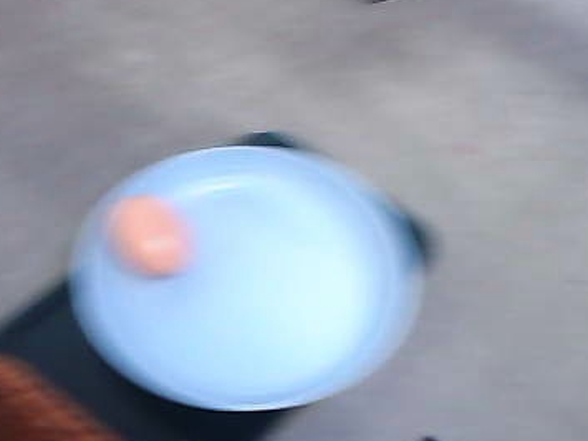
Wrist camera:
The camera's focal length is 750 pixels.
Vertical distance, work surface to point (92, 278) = 1 inch.
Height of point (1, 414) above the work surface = 2 inches.
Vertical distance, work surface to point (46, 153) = 0 inches.
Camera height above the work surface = 16 inches.
